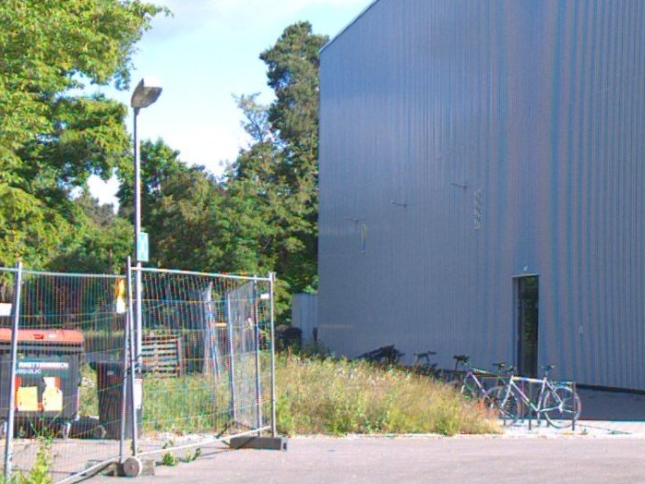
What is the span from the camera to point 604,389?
1441 inches

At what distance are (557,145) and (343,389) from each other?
20415 mm

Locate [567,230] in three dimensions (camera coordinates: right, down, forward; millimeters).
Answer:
(6579, -302, 40037)

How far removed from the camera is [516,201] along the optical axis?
4419 cm

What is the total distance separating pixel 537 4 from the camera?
42772 mm

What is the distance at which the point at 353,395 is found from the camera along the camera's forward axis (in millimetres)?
22138

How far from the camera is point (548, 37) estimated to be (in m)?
41.8

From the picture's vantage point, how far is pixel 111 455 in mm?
16792

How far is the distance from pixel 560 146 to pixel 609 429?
61.5 feet

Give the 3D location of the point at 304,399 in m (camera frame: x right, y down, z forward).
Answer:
(-0.28, 2.25, 22.31)

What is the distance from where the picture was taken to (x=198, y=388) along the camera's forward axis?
81.6ft

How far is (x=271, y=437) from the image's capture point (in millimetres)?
18226

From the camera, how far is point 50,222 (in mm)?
59832

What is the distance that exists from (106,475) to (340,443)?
16.4ft

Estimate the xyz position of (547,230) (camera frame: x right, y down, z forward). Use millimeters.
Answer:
(6277, -300, 41568)
